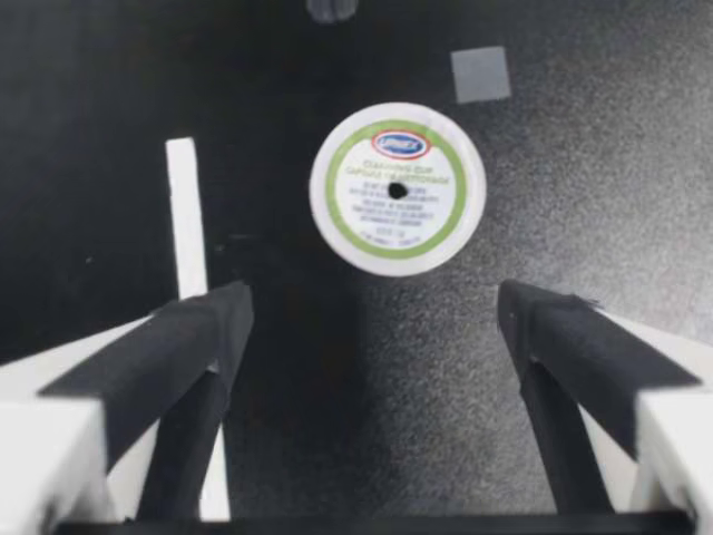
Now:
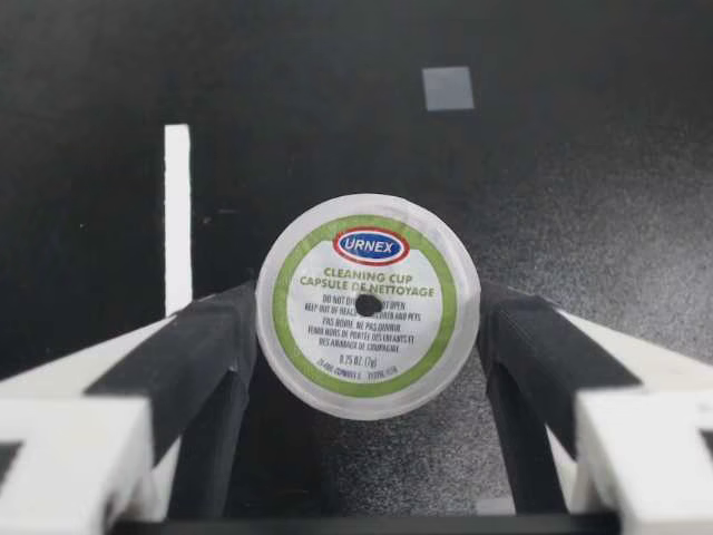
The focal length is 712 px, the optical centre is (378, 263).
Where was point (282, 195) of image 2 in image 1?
[300, 215]
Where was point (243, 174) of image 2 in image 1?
[256, 193]
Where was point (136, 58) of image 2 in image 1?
[127, 62]
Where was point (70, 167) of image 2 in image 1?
[71, 196]
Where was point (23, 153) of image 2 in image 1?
[20, 183]
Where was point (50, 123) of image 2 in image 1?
[43, 146]
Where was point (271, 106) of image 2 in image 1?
[281, 110]
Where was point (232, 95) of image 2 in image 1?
[237, 100]
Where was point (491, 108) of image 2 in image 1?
[530, 95]
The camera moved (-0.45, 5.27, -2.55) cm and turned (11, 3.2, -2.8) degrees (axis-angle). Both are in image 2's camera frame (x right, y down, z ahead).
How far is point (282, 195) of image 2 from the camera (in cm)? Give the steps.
Match in image 1: (300, 215)
Lens distortion: small
With the camera's turn undone = (300, 215) rotated by (-11, -3.2, 2.8) degrees = (258, 348)
Shift in y = 348 − 195 = 153 px
Pixels from centre = 348 − 263 = 85 px
Depth = (focal length × move down − pixels from centre × move ahead) ÷ shift = (712 × 5.27 − 85 × (-2.55)) ÷ 153 = (3752.24 − (-216.75)) ÷ 153 = 3968.99 ÷ 153 = 25.9 cm
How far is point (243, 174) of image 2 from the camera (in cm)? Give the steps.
Match in image 1: (256, 193)
Lens distortion: small
With the camera's turn undone = (256, 193) rotated by (-11, -3.2, 2.8) degrees = (215, 323)
Shift in y = 323 − 174 = 149 px
Pixels from centre = 323 − 263 = 60 px
Depth = (focal length × move down − pixels from centre × move ahead) ÷ shift = (712 × 5.27 − 60 × (-2.55)) ÷ 149 = (3752.24 − (-153)) ÷ 149 = 3905.24 ÷ 149 = 26.2 cm
